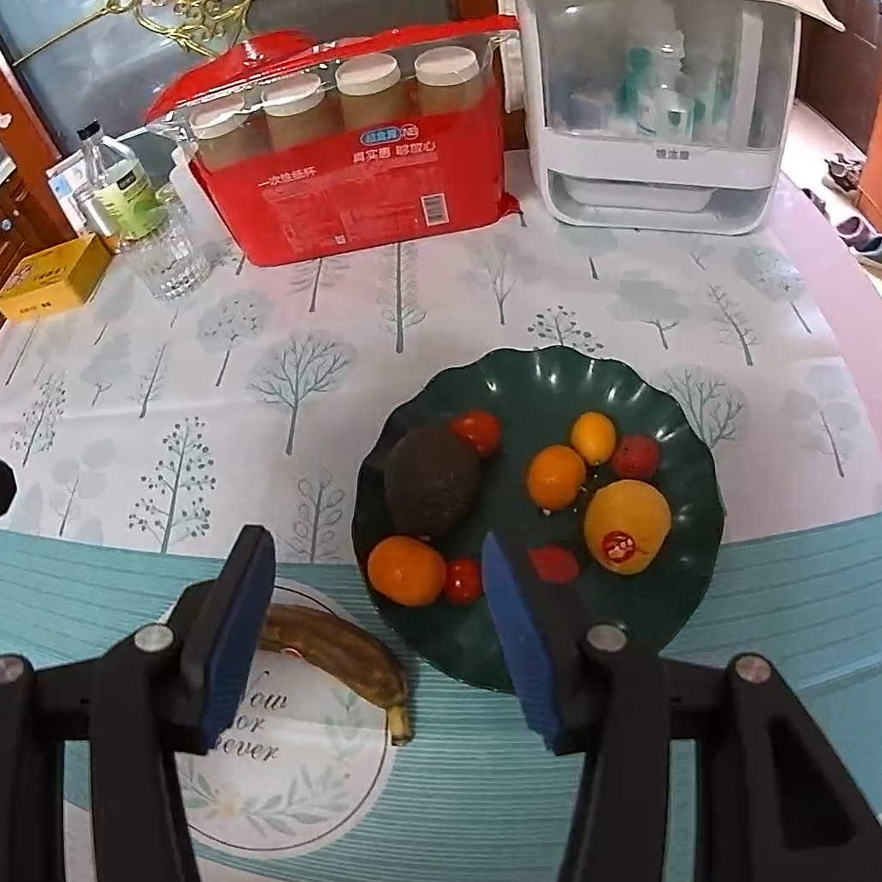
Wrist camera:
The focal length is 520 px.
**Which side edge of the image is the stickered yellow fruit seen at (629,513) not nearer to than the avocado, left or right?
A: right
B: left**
B: left

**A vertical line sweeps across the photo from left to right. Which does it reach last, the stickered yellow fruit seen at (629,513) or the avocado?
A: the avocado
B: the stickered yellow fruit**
B: the stickered yellow fruit

